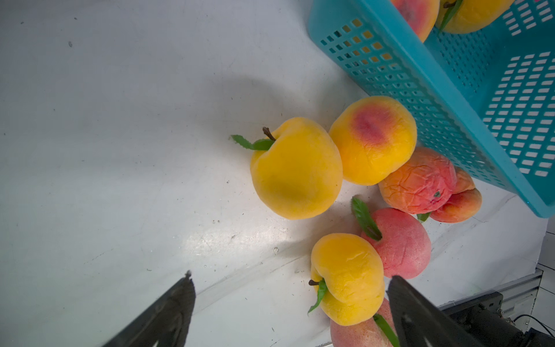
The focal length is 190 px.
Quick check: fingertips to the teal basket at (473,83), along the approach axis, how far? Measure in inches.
Around 9.6 inches forward.
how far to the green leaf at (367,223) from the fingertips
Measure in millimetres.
Approximately 167 millimetres.
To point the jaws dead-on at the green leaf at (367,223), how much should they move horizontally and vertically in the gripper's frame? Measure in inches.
It's 3.9 inches right and 2.6 inches down in the gripper's frame.
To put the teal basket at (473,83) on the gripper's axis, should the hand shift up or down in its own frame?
Move the gripper up.
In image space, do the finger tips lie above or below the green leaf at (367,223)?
The finger tips appear below the green leaf at (367,223) in the photo.
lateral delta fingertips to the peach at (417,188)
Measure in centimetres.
My estimate is 12.8 centimetres right.
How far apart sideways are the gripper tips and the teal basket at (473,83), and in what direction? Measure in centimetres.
It's 27.3 centimetres right.
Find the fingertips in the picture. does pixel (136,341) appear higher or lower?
Pixel (136,341) is lower in the picture.
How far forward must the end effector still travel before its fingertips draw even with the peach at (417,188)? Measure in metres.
Roughly 0.099 metres.
